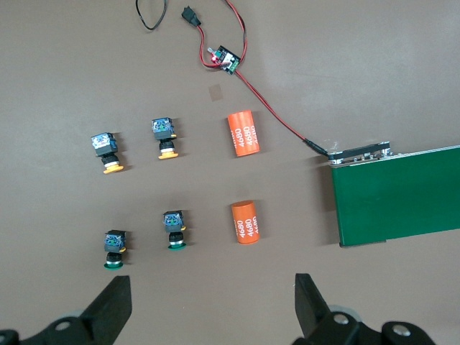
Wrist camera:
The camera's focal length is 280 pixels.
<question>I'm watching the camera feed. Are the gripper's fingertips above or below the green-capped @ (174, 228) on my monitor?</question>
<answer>In the picture, the gripper's fingertips are below the green-capped @ (174, 228).</answer>
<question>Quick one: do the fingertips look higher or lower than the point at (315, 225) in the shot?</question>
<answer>The fingertips are lower in the shot.</answer>
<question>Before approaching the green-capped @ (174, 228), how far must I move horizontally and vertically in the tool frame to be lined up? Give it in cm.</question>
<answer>Shift 10.8 centimetres to the left and 7.9 centimetres down.</answer>
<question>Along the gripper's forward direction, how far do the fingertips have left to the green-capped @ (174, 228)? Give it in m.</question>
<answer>Roughly 0.395 metres.</answer>
